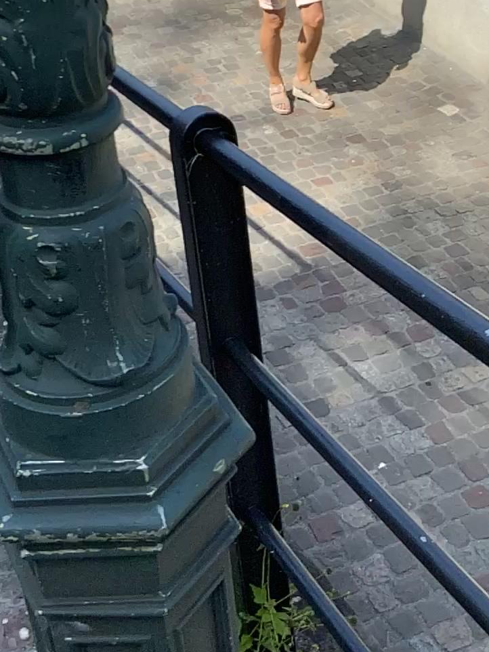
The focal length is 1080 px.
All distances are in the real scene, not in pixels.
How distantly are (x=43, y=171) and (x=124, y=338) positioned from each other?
0.52 ft

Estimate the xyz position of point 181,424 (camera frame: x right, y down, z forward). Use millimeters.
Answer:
(-55, 86, 959)

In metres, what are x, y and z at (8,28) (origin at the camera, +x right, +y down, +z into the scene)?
(-0.16, -0.21, 0.74)

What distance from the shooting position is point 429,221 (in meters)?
4.93

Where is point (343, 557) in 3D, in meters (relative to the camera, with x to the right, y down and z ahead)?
(0.32, 0.73, 3.49)

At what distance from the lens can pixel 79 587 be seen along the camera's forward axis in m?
1.02

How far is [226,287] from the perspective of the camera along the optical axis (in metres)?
1.51

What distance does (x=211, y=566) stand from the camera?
1100 mm

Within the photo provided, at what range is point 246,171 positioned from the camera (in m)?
1.33

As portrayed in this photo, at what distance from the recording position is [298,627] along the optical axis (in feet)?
5.75

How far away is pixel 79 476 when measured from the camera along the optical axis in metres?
0.93

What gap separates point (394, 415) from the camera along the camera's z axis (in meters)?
3.91

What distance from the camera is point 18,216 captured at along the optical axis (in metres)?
0.84
